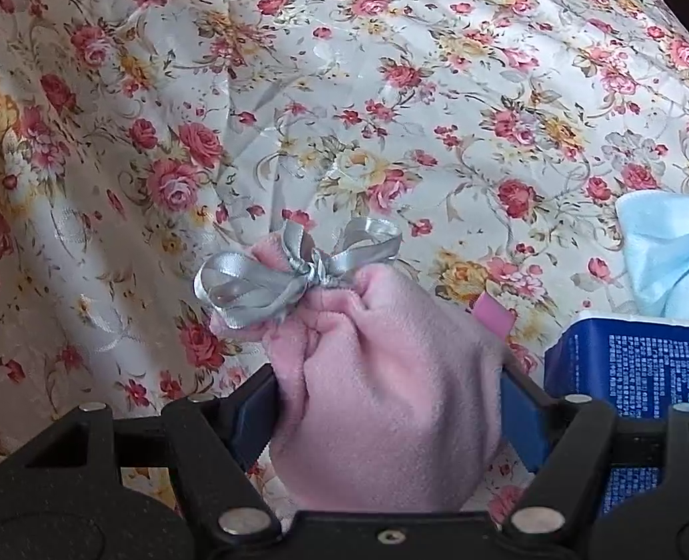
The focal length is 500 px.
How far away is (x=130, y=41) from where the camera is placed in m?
0.235

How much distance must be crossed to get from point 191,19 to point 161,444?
256 millimetres

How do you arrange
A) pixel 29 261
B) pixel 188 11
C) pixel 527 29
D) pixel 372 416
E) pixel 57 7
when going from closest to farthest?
pixel 372 416, pixel 29 261, pixel 57 7, pixel 188 11, pixel 527 29

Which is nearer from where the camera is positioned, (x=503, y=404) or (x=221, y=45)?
(x=503, y=404)

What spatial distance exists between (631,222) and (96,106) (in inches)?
10.54

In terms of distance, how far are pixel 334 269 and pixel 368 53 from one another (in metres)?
0.206

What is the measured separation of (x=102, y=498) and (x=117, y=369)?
13.0 centimetres

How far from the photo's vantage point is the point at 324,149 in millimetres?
255

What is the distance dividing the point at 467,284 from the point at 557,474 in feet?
0.538

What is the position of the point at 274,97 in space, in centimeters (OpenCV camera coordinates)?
(-4.0, -10.1, 26.4)

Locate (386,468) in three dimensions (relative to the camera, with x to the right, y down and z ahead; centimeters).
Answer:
(1.0, 4.8, 11.9)

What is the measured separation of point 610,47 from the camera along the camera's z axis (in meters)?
0.283

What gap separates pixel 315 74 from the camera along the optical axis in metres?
0.285

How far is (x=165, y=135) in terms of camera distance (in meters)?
0.228

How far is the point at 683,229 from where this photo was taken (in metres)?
0.199

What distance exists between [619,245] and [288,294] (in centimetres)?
18.6

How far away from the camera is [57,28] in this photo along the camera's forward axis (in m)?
0.198

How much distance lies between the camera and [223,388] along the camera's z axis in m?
0.210

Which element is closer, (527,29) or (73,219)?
(73,219)

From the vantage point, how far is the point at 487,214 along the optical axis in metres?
0.237

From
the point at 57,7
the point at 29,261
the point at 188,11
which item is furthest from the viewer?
the point at 188,11

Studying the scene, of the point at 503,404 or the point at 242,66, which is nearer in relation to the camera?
the point at 503,404

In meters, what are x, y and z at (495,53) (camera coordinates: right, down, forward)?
(0.095, -0.146, 0.287)
